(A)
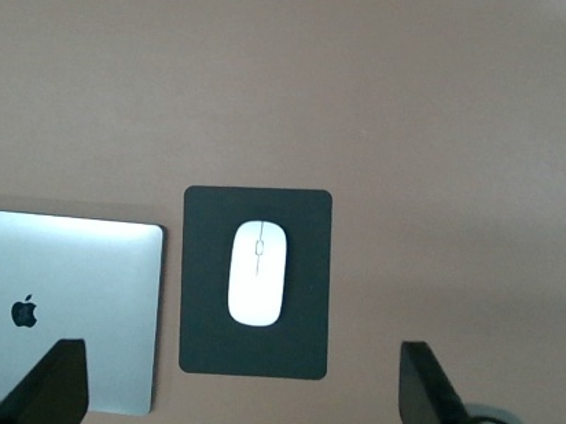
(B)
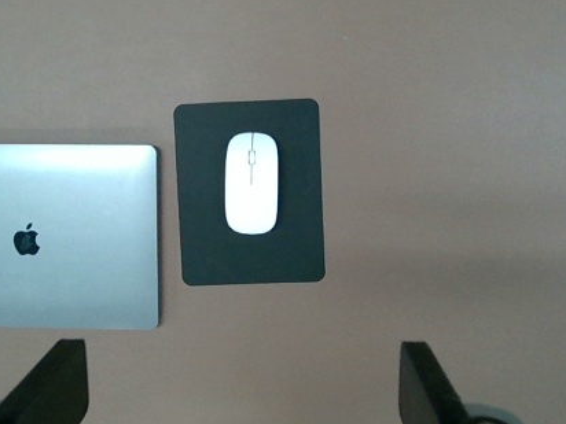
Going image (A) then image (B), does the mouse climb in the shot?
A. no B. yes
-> B. yes
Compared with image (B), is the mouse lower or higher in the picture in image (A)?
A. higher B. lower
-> B. lower
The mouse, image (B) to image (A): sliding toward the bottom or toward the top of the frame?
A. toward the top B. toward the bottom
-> B. toward the bottom
